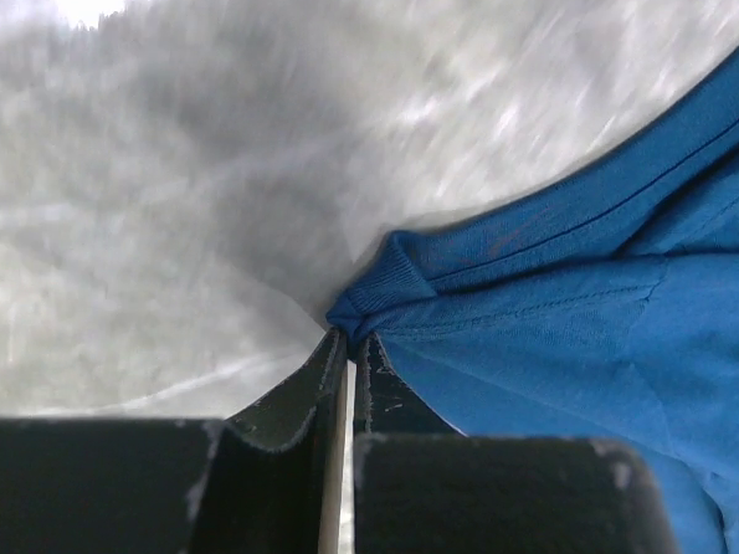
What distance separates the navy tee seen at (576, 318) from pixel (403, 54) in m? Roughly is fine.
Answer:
Roughly 0.10 m.
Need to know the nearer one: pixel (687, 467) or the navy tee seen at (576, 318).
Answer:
The navy tee seen at (576, 318).
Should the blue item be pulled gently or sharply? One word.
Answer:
Gently
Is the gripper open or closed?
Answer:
Closed, or nearly so
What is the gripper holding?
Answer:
Edge of a blue fabric garment
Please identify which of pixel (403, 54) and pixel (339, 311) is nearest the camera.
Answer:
Pixel (403, 54).
